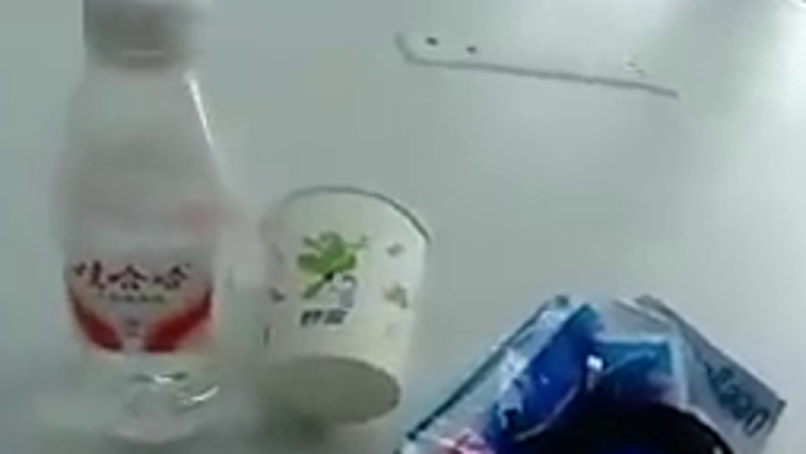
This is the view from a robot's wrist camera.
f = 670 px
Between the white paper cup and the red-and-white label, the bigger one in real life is the white paper cup.
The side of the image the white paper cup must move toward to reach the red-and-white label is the left.
